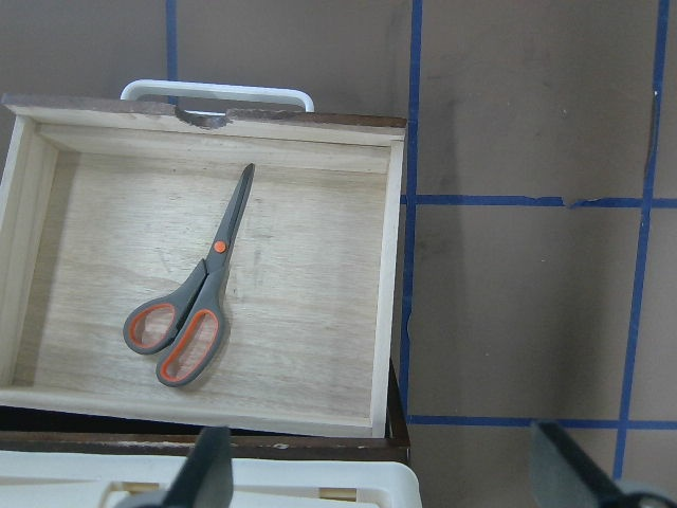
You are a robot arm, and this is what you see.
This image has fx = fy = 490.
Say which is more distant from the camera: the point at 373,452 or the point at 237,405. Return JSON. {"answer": "point at 237,405"}
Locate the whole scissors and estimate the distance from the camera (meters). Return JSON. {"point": [196, 302], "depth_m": 0.410}
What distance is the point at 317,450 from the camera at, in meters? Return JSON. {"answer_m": 0.319}
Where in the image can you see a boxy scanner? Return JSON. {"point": null}
